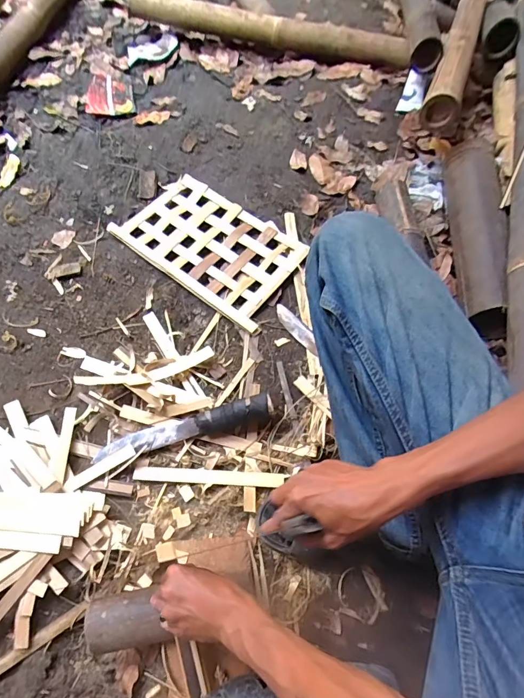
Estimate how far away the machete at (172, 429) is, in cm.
66.8
